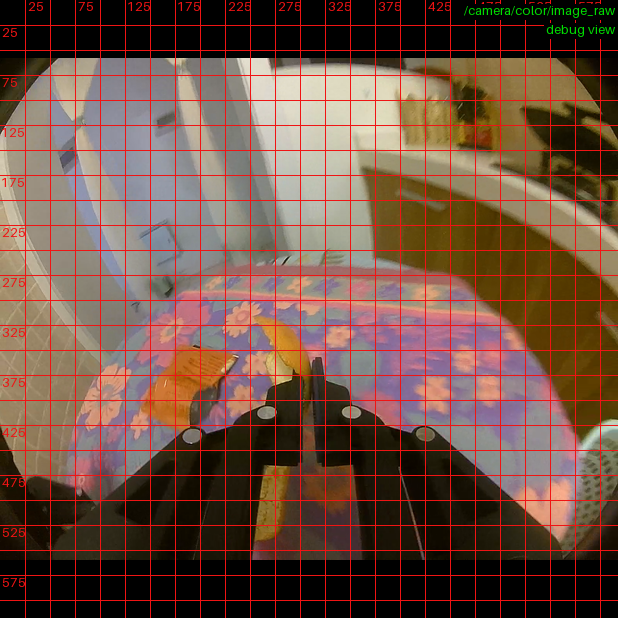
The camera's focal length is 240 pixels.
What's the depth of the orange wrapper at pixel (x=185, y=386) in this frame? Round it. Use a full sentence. In camera coordinates, the orange wrapper at pixel (x=185, y=386) has a depth of 18cm.
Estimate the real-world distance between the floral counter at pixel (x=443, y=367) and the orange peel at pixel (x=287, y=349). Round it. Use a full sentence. The direct distance between the floral counter at pixel (x=443, y=367) and the orange peel at pixel (x=287, y=349) works out to 14cm.
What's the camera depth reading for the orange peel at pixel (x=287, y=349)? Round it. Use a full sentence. The orange peel at pixel (x=287, y=349) sits 11cm from the camera.
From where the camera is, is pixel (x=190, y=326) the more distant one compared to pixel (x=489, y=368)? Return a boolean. True
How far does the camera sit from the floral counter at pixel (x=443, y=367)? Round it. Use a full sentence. The floral counter at pixel (x=443, y=367) lies at roughly 17cm from the camera.
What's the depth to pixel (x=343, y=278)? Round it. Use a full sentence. The range from the camera to pixel (x=343, y=278) is 29cm.
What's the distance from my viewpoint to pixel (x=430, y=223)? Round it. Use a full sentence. The camera is separated from pixel (x=430, y=223) by 43cm.
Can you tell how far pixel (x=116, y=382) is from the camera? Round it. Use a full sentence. Pixel (x=116, y=382) has a depth from the camera of 25cm.
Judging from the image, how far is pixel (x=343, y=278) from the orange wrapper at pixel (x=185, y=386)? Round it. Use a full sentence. Going straight from pixel (x=343, y=278) to the orange wrapper at pixel (x=185, y=386) covers 21cm.
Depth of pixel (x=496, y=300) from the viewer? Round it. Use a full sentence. The camera depth at pixel (x=496, y=300) is 33cm.
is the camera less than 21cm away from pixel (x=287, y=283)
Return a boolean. False
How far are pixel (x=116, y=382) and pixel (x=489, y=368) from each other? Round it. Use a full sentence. Pixel (x=116, y=382) and pixel (x=489, y=368) sit about 44cm from each other.
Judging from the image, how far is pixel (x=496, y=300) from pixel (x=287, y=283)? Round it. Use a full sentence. The actual distance between pixel (x=496, y=300) and pixel (x=287, y=283) is close to 37cm.
